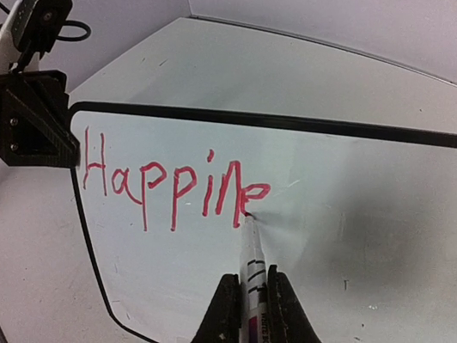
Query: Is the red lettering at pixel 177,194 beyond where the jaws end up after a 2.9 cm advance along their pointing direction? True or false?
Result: true
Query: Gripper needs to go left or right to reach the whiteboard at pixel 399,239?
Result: right
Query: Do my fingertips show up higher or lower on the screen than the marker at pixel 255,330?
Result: higher
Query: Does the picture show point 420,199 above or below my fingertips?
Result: above
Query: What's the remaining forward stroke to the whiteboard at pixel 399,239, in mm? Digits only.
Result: 26
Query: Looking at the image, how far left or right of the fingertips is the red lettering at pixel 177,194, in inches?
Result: 1.7 to the left
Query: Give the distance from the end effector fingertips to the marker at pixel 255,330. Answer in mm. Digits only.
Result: 32
